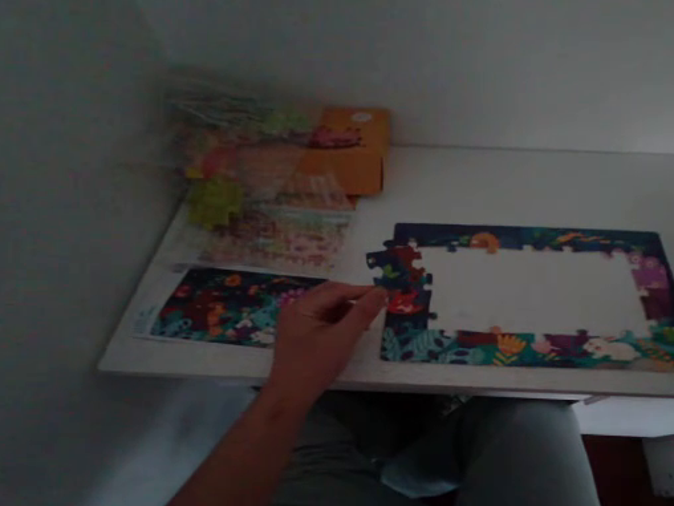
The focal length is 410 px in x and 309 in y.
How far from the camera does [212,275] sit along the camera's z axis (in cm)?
47.7

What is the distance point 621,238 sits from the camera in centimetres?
44.9

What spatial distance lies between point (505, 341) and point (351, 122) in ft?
1.27

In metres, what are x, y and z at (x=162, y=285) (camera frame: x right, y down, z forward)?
(-0.179, 0.048, 0.463)

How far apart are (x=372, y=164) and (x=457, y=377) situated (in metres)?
0.34

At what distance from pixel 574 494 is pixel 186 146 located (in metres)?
0.68

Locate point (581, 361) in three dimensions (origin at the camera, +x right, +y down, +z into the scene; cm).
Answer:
(22.9, 12.9, 33.8)

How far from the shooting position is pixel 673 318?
14.33 inches

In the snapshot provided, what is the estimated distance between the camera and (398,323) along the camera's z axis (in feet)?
1.30

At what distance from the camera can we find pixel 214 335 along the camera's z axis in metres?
0.41

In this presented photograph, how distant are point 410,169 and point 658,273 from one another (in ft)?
1.18

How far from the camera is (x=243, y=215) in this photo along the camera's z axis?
52.7 centimetres

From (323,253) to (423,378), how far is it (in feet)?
0.71

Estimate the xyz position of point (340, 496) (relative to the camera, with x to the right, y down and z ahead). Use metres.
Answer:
(-0.002, 0.365, 0.407)

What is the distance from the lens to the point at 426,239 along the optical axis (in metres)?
0.48

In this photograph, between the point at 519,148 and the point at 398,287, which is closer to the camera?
the point at 398,287

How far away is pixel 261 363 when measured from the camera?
0.39 m

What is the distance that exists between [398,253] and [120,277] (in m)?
0.29

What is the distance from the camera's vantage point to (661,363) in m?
0.33

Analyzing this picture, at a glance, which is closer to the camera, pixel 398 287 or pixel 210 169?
pixel 398 287
